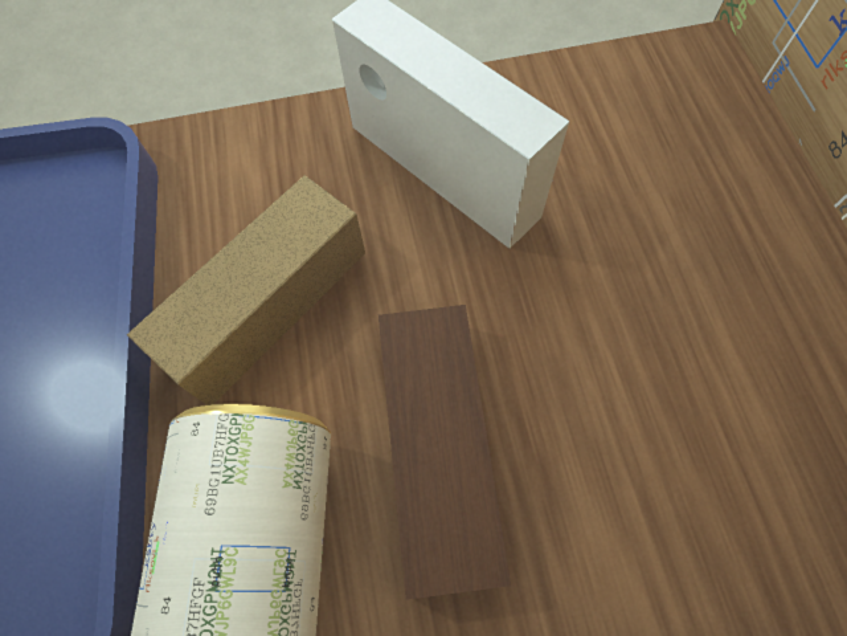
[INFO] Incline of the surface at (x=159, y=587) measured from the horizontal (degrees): 30
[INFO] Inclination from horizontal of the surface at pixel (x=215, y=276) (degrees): 0
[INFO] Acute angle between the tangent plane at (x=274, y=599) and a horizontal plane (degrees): 43
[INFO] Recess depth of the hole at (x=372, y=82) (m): 0.008
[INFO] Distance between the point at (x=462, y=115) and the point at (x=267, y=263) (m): 0.125
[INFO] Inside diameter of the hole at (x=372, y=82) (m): 0.022
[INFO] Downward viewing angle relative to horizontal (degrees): 67
